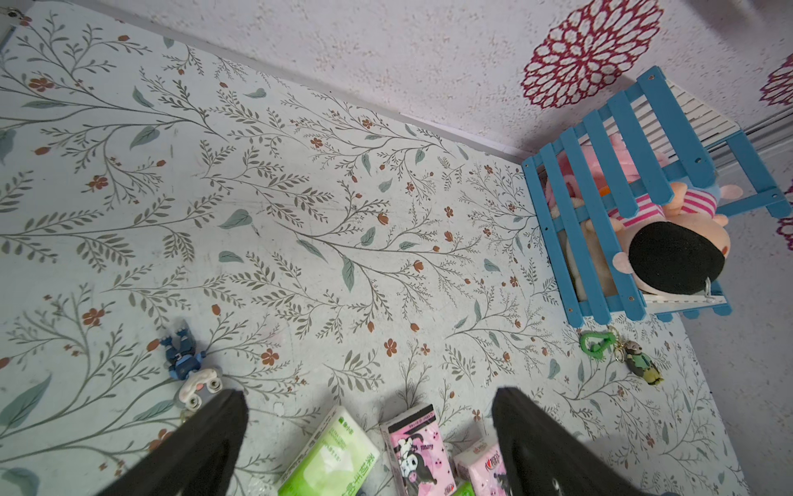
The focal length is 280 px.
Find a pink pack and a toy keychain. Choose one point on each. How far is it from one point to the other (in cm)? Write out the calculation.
Pink pack: at (411, 432), depth: about 26.9 cm
Toy keychain: at (629, 354), depth: about 47.6 cm
Difference in the image plane: about 40.1 cm
Depth difference = 47.6 - 26.9 = 20.7 cm
Distance = sqrt(difference in the image plane^2 + depth difference^2) = sqrt(40.1^2 + 20.7^2) = 45.1 cm
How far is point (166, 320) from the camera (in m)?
0.242
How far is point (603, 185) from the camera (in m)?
0.447
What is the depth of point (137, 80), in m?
0.306
